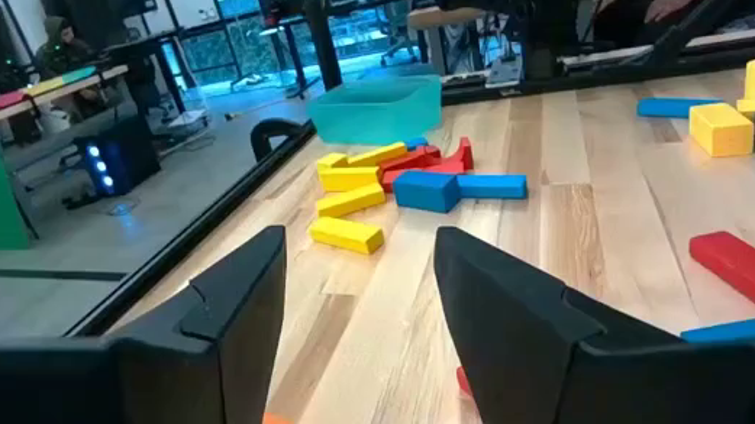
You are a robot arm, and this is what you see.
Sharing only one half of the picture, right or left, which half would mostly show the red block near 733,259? right
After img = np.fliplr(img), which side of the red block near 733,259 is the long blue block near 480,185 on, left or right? right
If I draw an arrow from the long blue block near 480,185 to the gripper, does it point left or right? left
